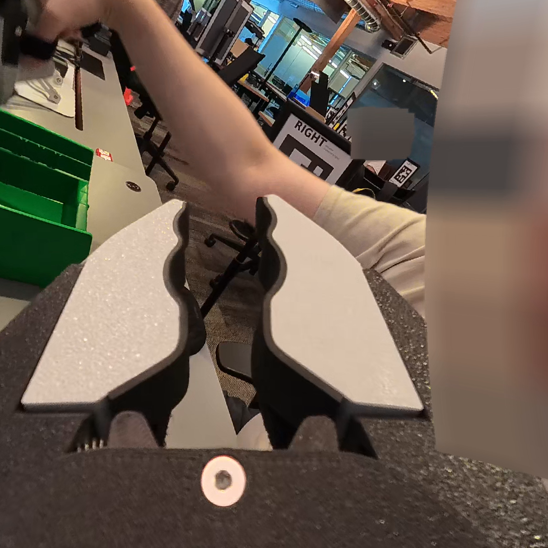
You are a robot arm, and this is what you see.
pixel [146, 271] camera range (m): 0.089
range to pixel [106, 438] (m): 0.066
farther of pixel [210, 488] and pixel [348, 307]: pixel [348, 307]
depth excess of pixel [268, 425] over pixel [16, 215] (m): 0.137
pixel [480, 519] z distance from camera (m): 0.059
est. distance pixel [16, 215] to pixel [146, 271] (m): 0.318
